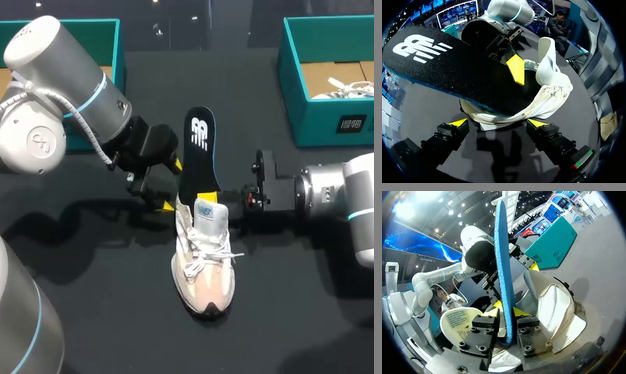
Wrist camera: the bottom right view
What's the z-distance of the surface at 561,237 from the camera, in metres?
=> 0.272m.
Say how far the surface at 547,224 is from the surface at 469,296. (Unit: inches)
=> 307.1in.
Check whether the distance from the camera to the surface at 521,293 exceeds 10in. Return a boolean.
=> True
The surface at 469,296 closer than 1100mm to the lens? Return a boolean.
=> False
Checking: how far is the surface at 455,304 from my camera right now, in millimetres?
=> 1261mm.
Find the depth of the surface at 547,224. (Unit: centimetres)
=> 525.8cm.
